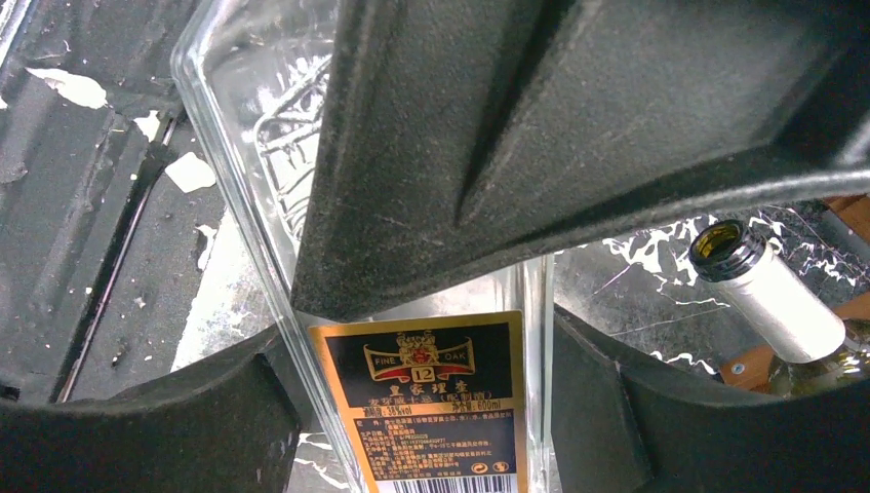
Looking through the camera, the foil-necked bottle located at x=770, y=293 is about 18.4 cm away.
Measured left/right from the fingertips, the foil-necked bottle located at x=770, y=293 sits 14.2 cm right.
